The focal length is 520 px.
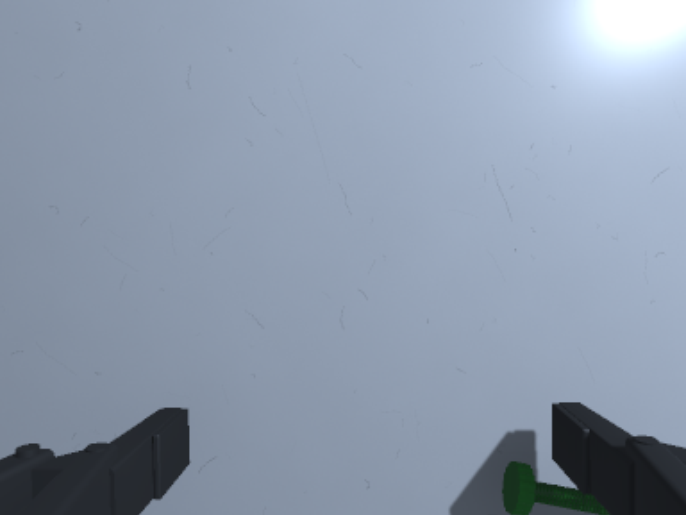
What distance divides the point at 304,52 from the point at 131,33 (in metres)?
0.053

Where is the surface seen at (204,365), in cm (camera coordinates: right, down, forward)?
(-4.2, 3.3, 15.9)

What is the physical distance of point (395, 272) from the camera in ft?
0.519

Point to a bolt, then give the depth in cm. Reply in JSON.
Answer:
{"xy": [527, 492], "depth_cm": 14.3}

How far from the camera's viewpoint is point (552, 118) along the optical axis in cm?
15.8

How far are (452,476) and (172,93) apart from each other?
0.145 metres

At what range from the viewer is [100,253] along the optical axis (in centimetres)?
16.0

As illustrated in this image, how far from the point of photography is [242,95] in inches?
6.28

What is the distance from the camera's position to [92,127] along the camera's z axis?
16.0 centimetres

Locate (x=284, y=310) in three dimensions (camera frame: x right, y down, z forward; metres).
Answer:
(-0.018, 0.016, 0.158)

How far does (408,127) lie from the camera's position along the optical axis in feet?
0.521

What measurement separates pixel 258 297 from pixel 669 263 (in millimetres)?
127

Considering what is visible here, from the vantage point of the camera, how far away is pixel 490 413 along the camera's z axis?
0.157 m

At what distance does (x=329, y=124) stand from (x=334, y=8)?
0.036 meters

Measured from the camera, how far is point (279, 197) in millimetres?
159
